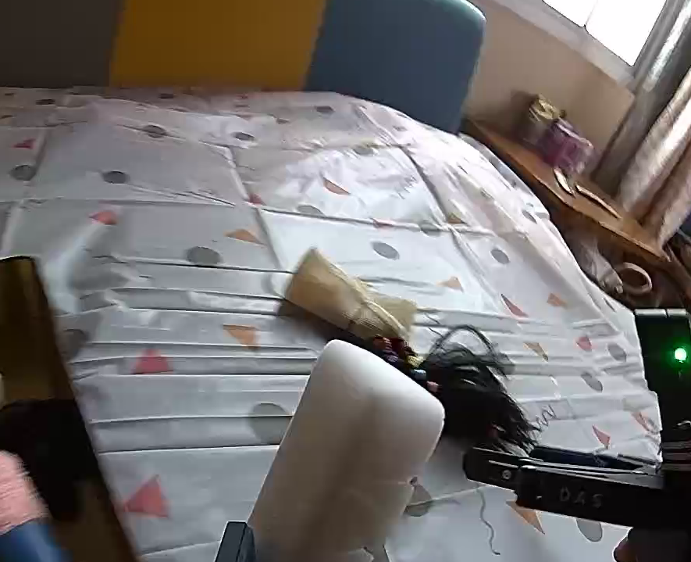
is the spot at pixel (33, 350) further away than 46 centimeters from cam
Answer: no
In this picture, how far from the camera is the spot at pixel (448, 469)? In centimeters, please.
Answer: about 30.0 centimeters
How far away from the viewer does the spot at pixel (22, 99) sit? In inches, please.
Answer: about 22.4 inches
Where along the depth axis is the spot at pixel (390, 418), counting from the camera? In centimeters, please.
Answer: about 8.8 centimeters
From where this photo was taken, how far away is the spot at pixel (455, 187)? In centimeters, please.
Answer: about 65.7 centimeters
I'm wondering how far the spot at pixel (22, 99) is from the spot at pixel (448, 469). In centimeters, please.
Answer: about 73.4 centimeters
